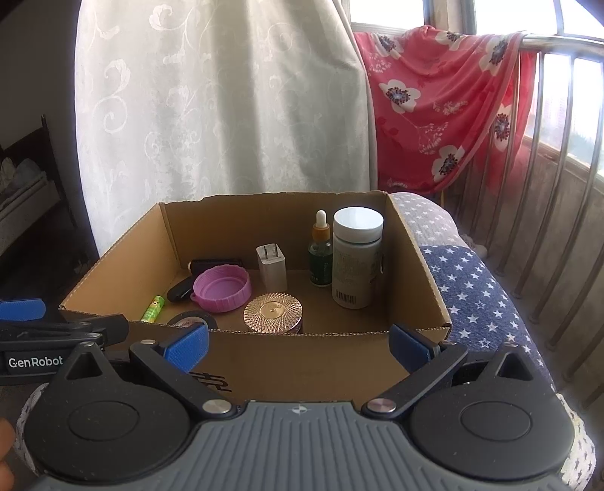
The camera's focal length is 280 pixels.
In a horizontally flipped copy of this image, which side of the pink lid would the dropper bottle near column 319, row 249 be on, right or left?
Left

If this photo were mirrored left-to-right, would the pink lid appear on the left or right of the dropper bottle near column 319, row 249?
Right

